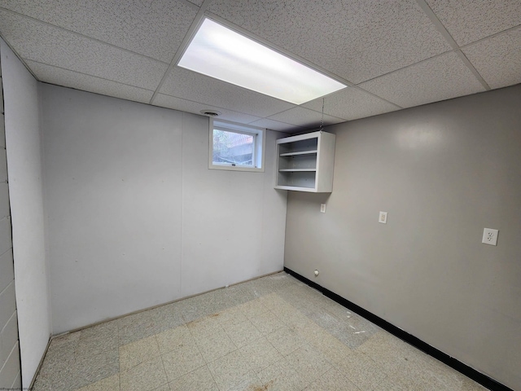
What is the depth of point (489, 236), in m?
1.621
